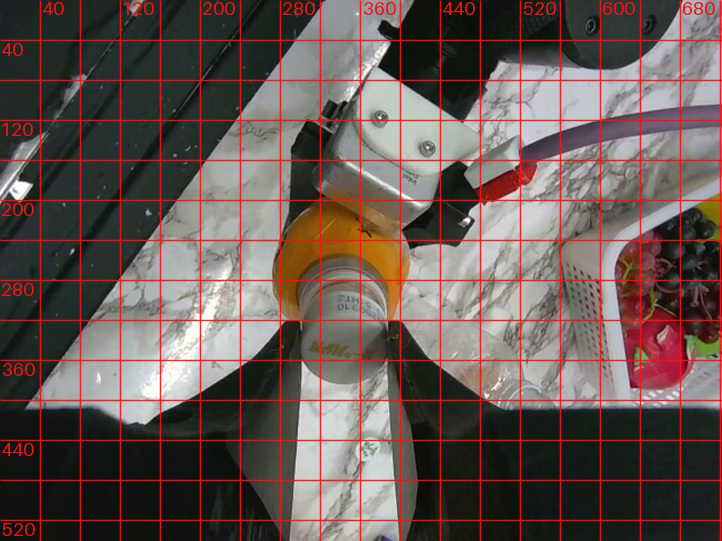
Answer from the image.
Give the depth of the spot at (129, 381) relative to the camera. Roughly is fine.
38 centimetres.
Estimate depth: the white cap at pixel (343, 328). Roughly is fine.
14 centimetres.
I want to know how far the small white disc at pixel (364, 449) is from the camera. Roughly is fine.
47 centimetres.
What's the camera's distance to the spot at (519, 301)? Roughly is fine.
51 centimetres.
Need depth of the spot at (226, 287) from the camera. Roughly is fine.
39 centimetres.
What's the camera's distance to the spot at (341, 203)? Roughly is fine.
17 centimetres.
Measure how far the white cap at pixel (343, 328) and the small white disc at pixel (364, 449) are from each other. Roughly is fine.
37 centimetres.
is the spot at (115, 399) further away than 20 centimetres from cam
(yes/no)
Yes.
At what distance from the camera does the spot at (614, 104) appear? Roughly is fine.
49 centimetres.
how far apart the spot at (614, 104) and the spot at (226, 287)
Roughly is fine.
46 centimetres.
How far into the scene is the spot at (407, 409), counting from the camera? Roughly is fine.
8 centimetres.
